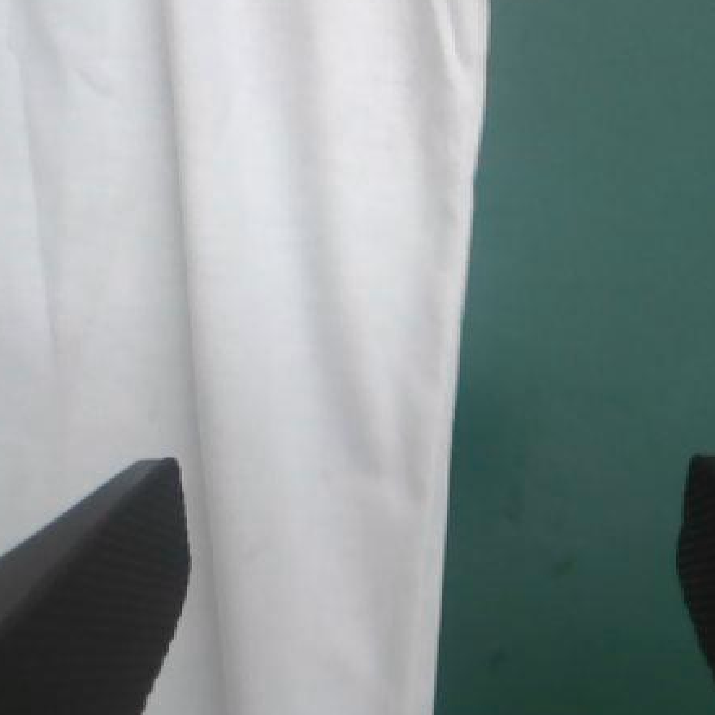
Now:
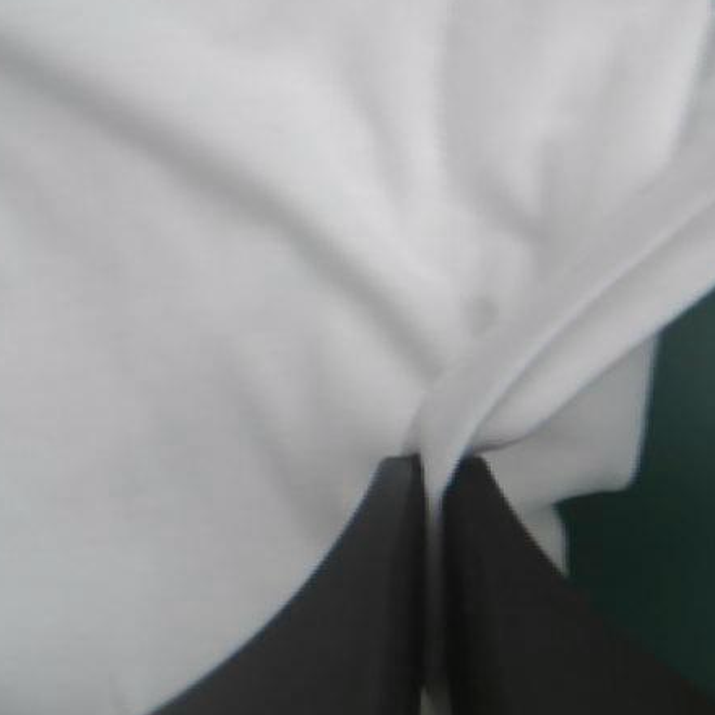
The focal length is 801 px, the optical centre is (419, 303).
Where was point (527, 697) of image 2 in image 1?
on the gripper
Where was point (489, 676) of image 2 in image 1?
on the gripper
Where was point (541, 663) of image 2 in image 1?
on the gripper
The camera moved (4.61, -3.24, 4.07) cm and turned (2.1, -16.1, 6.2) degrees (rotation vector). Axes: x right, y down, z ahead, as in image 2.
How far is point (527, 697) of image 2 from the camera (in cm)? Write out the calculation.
In image 1: it moves with the camera, so can't triangulate
Depth ≈ 6.3 cm
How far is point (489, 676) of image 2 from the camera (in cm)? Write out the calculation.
In image 1: it moves with the camera, so can't triangulate
Depth ≈ 6.8 cm
